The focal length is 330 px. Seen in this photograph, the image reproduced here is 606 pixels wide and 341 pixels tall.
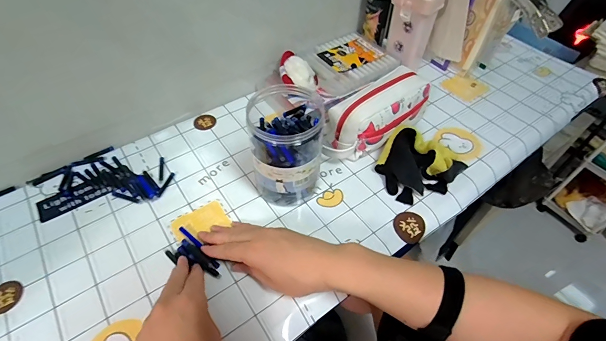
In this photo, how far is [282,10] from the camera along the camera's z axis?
594mm

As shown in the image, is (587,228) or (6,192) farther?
(587,228)

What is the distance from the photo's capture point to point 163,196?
50.5 centimetres

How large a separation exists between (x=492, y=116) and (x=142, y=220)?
2.109 ft

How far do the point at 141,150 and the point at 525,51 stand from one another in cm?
88.2

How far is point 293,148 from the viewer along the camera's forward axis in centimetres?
42.5

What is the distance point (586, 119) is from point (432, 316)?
124.9cm

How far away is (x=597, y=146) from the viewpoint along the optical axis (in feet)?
4.024

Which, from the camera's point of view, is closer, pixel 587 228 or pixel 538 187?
pixel 538 187

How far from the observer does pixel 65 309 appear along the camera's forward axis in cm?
40.0

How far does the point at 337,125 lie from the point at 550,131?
42.9 cm

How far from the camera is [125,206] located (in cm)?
49.2

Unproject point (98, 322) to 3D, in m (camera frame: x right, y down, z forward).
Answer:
(-0.241, 0.179, 0.388)

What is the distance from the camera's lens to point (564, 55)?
1252 mm

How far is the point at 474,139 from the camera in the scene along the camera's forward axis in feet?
1.947

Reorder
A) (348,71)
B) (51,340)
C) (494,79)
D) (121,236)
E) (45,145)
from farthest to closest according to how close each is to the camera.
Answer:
(494,79) → (348,71) → (45,145) → (121,236) → (51,340)

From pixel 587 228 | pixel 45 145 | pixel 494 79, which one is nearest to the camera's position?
pixel 45 145

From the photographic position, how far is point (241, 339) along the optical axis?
387mm

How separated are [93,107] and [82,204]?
0.521 ft

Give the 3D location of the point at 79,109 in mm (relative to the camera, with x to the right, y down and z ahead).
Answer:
(-357, -97, 527)

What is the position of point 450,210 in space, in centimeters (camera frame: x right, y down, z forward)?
(22.8, 6.1, 50.9)

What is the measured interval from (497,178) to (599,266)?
1229 millimetres

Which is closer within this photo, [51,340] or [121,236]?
[51,340]
